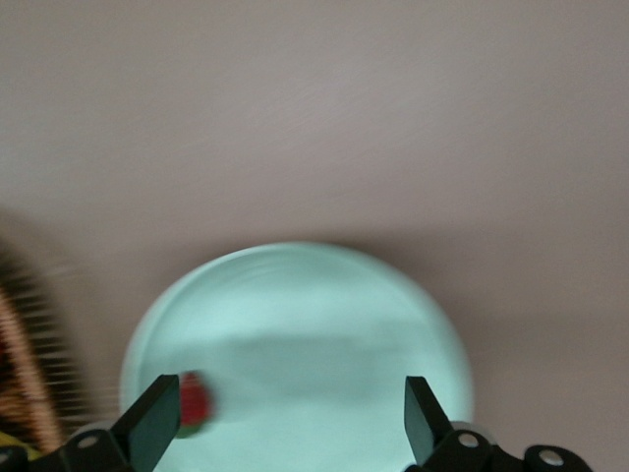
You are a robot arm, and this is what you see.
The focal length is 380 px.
Camera distance of the plate near (324, 306)?
Options: 105.8 centimeters | 38.8 centimeters | 64.0 centimeters | 23.5 centimeters

23.5 centimeters

i need the depth for the spot at pixel (478, 200)
Options: 22.6 centimeters | 41.9 centimeters | 77.8 centimeters

22.6 centimeters

Measure the straight-line distance from the plate near (324, 306) to the spot at pixel (24, 20).
Options: 15.7 centimeters | 24.1 centimeters | 6.6 centimeters | 10.2 centimeters

24.1 centimeters

Say how far the spot at pixel (250, 136) is from the spot at pixel (90, 221).
Options: 6.1 centimeters | 11.4 centimeters

11.4 centimeters

Estimate the distance between the camera and the spot at pixel (349, 161).
Options: 44.5 centimeters | 22.5 centimeters

22.5 centimeters

